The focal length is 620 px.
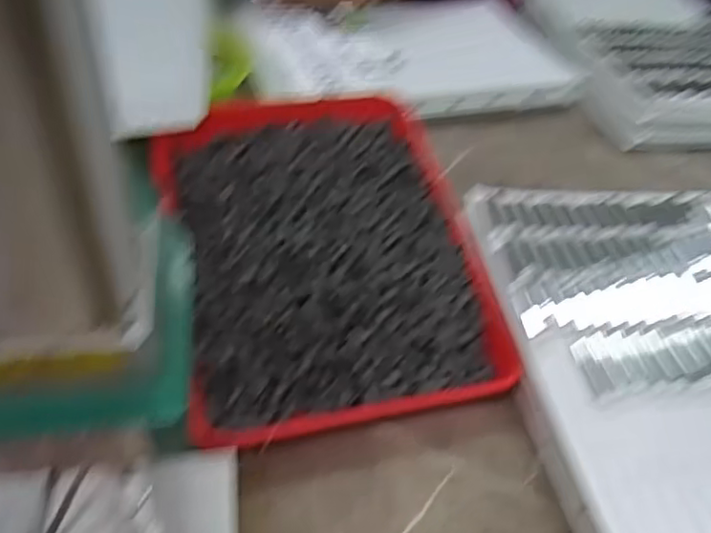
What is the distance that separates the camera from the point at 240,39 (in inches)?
36.55

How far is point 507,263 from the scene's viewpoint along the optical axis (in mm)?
612

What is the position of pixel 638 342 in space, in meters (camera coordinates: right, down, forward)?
(0.254, 0.068, 0.553)

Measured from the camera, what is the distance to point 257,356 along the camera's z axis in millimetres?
530

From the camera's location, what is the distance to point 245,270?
568 mm

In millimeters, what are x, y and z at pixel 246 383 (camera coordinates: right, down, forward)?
(-93, 99, 523)

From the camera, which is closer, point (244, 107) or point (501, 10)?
point (244, 107)

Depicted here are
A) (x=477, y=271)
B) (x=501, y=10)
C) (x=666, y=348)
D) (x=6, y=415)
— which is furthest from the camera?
(x=501, y=10)

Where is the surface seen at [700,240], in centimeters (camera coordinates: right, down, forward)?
(36.1, -2.8, 64.6)

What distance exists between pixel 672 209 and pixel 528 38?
0.518 meters

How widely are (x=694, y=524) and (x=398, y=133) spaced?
1.555 feet

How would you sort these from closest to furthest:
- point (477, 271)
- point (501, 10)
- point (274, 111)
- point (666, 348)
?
point (666, 348), point (477, 271), point (274, 111), point (501, 10)

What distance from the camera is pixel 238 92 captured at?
885 millimetres

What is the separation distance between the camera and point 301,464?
0.505 metres

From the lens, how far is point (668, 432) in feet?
1.603

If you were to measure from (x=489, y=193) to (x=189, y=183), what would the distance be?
1.060 ft

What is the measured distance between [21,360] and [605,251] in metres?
0.569

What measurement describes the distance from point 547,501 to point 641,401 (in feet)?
0.371

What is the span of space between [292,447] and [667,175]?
71.6cm

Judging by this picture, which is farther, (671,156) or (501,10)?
(501,10)

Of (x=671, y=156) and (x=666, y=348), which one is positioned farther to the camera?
(x=671, y=156)

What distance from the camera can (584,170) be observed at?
0.914m

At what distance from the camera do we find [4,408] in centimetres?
22.9
